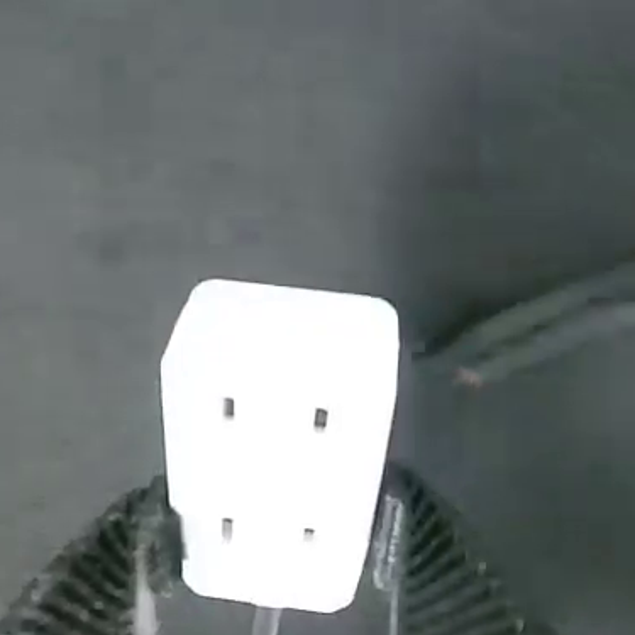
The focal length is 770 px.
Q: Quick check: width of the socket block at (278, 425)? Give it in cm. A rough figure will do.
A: Approx. 3 cm.
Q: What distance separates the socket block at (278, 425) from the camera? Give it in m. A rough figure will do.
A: Approx. 0.11 m.
